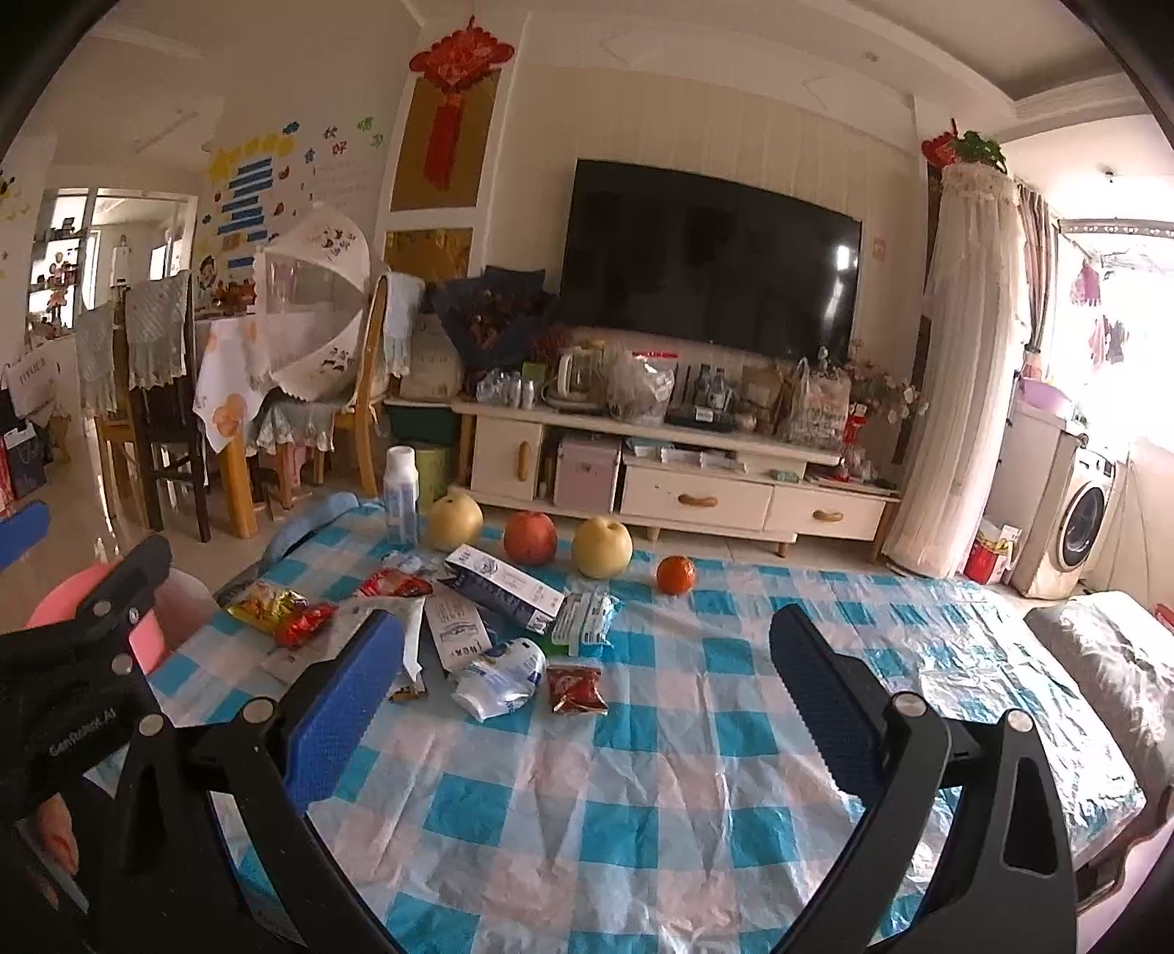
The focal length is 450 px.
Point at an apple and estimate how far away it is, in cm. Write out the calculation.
Location: (601, 551)
Edge pixels: (596, 577), (608, 518)
Apparent size = √((608 - 596)² + (577 - 518)²) = 60 px
Physical size ≈ 7.9 cm
Distance = focal length × physical size / apparent size = 450 × 7.9 / 60 = 59.2 cm
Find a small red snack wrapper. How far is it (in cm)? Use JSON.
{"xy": [572, 684], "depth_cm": 36.8}
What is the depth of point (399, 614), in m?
0.385
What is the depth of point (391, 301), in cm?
133.8
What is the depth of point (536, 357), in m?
1.679
